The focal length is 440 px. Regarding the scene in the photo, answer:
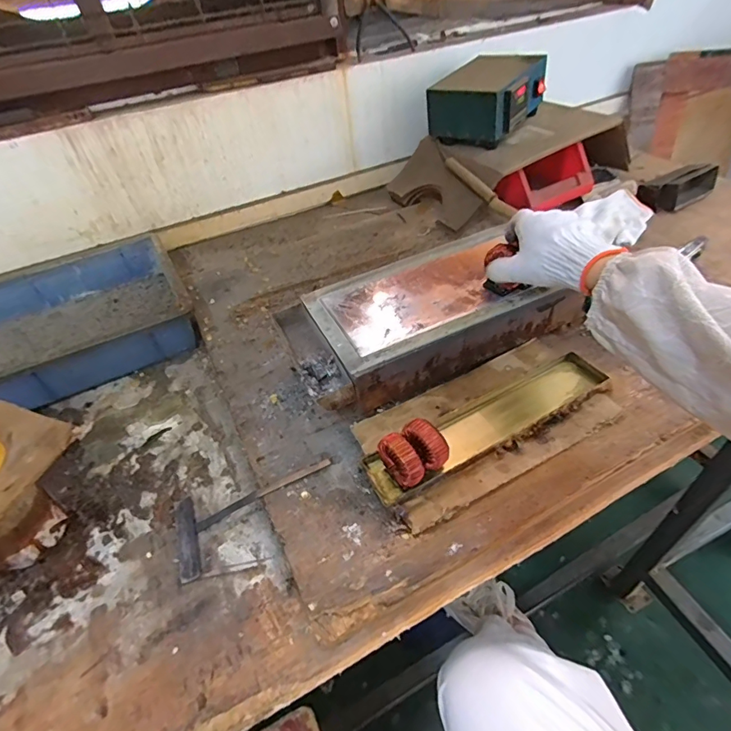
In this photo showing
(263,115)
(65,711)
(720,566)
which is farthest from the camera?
(720,566)

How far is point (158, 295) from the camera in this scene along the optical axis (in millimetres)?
773

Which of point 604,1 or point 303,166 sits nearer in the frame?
point 303,166

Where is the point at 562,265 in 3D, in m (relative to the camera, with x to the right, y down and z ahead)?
(0.193, -0.098, 0.430)

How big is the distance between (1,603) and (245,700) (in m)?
0.268

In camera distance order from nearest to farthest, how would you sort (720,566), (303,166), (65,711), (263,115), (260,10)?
(65,711), (260,10), (263,115), (303,166), (720,566)

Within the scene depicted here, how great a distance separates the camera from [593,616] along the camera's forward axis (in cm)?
99.8

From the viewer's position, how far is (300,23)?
0.775 metres

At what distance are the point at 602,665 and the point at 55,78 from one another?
1494 mm

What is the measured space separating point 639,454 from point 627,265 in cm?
20.5

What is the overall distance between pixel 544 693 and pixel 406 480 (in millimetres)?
219

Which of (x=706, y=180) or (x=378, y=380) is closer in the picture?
(x=378, y=380)

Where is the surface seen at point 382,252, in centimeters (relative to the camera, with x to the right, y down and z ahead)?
(3.1, -20.3, 78.5)

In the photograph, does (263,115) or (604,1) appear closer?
(263,115)

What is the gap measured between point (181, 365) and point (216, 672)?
0.411 m

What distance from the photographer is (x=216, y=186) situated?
87.1cm

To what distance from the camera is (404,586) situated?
38.6 centimetres

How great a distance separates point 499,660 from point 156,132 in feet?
2.995

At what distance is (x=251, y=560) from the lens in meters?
0.438

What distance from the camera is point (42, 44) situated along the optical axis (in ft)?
2.152

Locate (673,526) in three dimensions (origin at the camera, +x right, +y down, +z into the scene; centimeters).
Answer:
(56.0, 29.3, 79.6)

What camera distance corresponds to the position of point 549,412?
49.0 centimetres

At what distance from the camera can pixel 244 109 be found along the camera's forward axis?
81.5 cm
